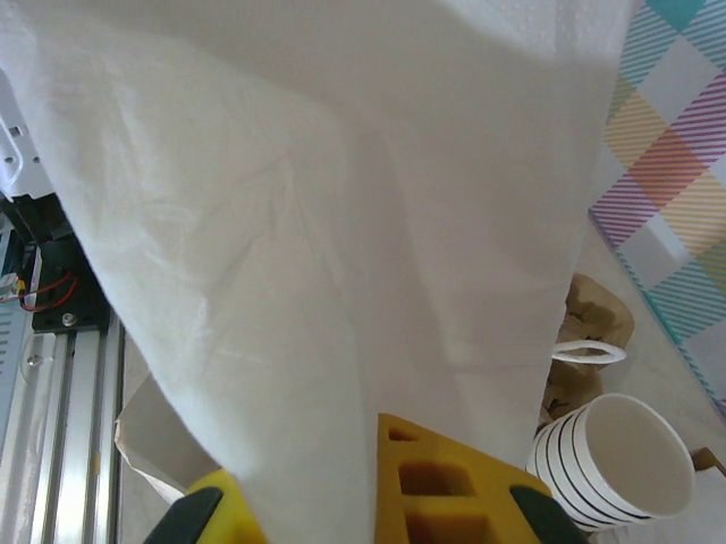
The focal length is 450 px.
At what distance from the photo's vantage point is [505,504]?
0.058m

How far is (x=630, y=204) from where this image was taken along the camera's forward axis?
709 millimetres

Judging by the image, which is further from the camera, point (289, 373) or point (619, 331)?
point (619, 331)

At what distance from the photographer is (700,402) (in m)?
0.583

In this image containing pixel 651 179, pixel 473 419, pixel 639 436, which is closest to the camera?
pixel 473 419

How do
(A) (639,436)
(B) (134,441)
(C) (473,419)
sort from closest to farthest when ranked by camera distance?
(C) (473,419), (B) (134,441), (A) (639,436)

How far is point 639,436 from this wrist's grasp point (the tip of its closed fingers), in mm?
367

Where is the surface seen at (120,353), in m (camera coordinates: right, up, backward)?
(-0.251, -0.084, -0.469)

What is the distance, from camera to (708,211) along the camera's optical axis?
0.599 m

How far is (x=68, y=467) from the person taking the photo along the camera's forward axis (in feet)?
1.314

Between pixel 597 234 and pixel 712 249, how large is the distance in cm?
16.6

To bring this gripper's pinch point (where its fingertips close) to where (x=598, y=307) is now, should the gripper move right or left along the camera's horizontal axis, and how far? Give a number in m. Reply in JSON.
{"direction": "right", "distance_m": 0.303}

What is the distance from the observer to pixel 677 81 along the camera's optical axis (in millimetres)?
625

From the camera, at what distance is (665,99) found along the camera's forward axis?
0.643m

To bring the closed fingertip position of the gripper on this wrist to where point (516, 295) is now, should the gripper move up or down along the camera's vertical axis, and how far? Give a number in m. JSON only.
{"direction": "up", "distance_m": 0.030}

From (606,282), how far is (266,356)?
2.409 feet

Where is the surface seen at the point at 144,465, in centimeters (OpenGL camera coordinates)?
(-8.9, -8.0, -18.5)

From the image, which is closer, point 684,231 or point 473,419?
point 473,419

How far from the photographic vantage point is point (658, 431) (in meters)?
0.349

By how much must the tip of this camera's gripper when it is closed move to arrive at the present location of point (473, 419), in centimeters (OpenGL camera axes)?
(2.4, 0.2, -0.7)

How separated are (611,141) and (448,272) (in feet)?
2.571

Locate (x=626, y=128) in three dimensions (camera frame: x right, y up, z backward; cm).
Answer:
(43.0, 23.2, -70.6)

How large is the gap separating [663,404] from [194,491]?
0.670 meters

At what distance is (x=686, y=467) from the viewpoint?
32.9 centimetres

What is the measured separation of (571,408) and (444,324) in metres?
0.454

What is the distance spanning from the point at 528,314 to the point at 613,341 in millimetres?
509

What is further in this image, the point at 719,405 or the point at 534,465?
the point at 719,405
